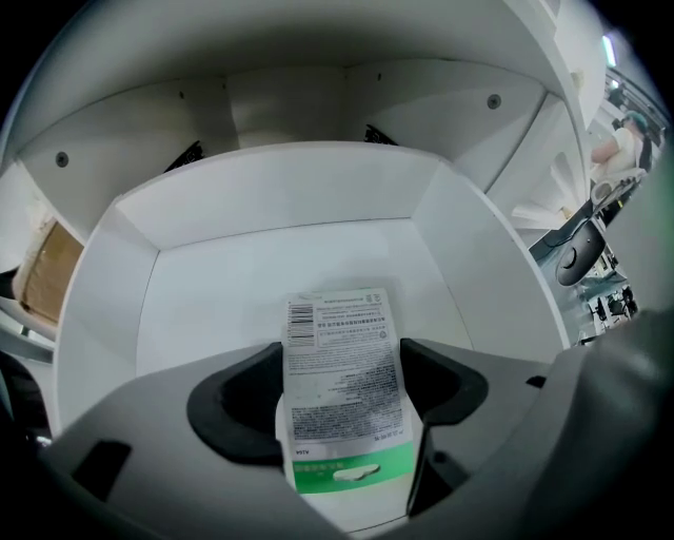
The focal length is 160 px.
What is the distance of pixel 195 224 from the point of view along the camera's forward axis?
12.5 centimetres

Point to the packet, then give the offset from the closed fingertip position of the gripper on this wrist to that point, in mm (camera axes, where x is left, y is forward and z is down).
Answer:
[336,327], offset (9, -11, -15)

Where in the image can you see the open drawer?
(105, 305)

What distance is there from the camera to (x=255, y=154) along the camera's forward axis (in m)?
0.09

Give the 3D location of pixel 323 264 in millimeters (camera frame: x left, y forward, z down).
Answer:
(14, 160, -4)

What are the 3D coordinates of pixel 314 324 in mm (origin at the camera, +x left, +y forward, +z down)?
(15, 98, 36)

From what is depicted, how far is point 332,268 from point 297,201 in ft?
0.24

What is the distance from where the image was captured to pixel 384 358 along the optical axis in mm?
95

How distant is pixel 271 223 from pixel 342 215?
0.08 meters

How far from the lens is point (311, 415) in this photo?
0.247ft

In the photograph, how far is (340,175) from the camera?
12.4 cm

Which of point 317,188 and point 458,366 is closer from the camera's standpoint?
point 458,366

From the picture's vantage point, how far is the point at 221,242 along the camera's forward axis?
155 mm

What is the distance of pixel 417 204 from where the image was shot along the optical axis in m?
0.17

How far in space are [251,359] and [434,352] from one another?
9.4cm

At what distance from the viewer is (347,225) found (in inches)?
7.01

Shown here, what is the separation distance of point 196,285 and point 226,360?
0.12 metres

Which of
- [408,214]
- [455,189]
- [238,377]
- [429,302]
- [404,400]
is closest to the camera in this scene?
[238,377]

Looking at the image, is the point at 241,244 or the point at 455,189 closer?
the point at 455,189
